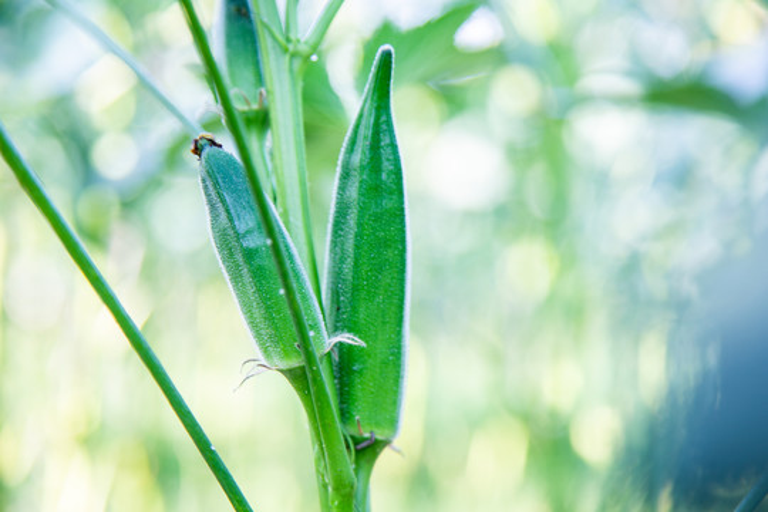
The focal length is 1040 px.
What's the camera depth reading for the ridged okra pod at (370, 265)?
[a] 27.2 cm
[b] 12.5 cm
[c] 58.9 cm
[a]
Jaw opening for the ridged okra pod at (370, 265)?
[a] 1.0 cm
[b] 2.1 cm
[b]
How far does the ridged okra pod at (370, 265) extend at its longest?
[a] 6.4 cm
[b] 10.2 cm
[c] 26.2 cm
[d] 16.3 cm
[b]
